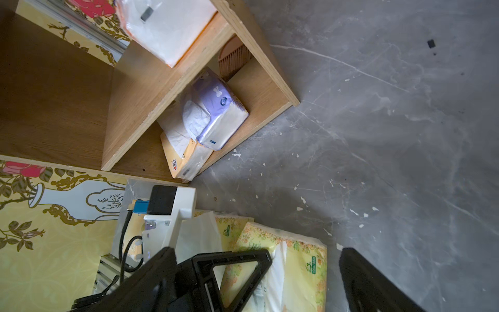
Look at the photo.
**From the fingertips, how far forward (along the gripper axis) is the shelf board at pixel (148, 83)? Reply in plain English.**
The approach-axis offset between the TCP and the shelf board at pixel (148, 83) is 21 centimetres.

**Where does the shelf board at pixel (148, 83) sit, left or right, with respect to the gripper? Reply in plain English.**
The shelf board at pixel (148, 83) is positioned to the gripper's left.

